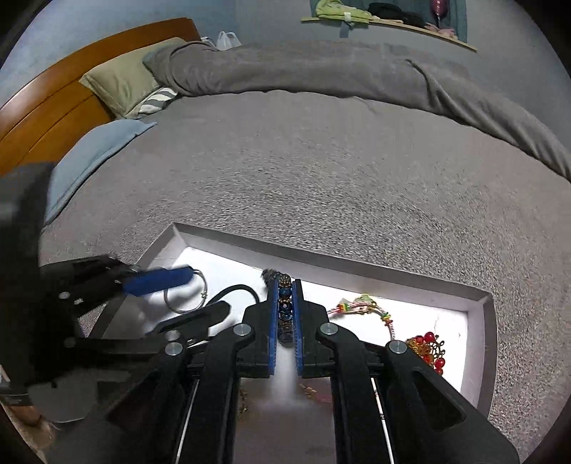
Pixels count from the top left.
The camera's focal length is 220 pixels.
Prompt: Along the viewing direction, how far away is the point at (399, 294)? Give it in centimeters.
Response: 14.1 cm

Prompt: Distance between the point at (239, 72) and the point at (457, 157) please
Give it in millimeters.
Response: 675 mm

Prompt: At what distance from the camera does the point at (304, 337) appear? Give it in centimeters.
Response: 7.6 cm

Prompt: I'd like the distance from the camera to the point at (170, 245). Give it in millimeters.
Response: 203 mm

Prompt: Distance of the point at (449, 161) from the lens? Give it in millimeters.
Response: 259 mm

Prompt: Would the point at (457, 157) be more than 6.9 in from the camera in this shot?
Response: yes

